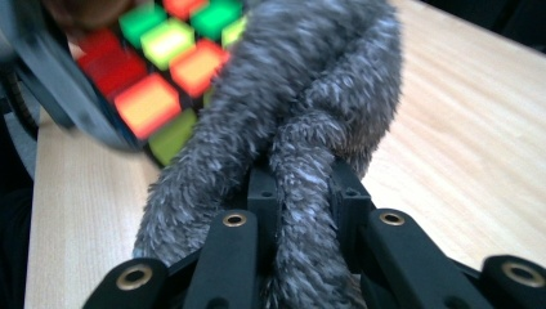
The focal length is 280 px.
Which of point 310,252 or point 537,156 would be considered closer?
point 310,252

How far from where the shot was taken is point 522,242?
7.86 inches

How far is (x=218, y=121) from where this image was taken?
8.4 cm

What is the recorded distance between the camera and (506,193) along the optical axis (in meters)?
0.23

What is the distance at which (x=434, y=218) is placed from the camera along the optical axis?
0.696 ft

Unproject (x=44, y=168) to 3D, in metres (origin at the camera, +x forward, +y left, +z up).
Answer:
(0.236, 0.194, -0.012)

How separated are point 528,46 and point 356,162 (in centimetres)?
189.0

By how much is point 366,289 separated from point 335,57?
0.217ft

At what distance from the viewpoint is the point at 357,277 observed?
73 millimetres

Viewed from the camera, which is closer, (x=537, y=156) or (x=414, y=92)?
(x=537, y=156)

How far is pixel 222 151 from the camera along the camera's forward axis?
0.08 metres

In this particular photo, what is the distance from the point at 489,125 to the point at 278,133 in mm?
293

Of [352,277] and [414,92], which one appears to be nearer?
[352,277]

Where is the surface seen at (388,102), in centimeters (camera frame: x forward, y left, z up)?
(9.0, -3.7, 1.7)

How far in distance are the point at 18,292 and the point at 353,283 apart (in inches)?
11.39

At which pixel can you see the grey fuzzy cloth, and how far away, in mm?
(303,129), 86 mm

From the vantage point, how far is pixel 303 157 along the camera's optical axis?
0.08 metres

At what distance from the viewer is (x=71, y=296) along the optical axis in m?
0.17
